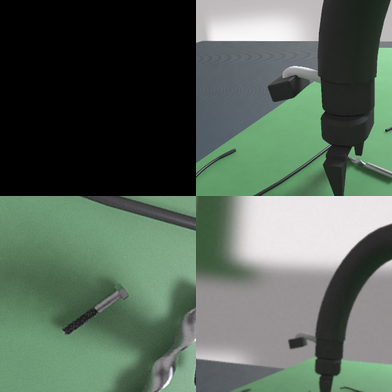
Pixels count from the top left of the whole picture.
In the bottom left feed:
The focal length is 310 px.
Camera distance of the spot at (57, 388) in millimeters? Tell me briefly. About 140 mm.
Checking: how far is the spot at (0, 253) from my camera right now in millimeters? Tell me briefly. It's roughly 120 mm from the lens.
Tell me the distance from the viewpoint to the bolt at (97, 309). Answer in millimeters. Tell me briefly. Close to 128 mm.
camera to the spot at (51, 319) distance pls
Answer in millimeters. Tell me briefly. Looks like 131 mm.
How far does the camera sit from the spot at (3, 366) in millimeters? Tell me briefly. Maybe 133 mm.
